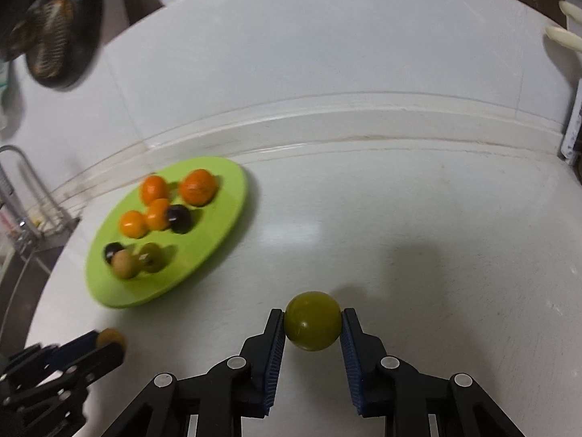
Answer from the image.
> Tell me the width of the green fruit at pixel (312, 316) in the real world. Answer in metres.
0.026 metres.
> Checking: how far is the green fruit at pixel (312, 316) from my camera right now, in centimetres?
10.4 centimetres.
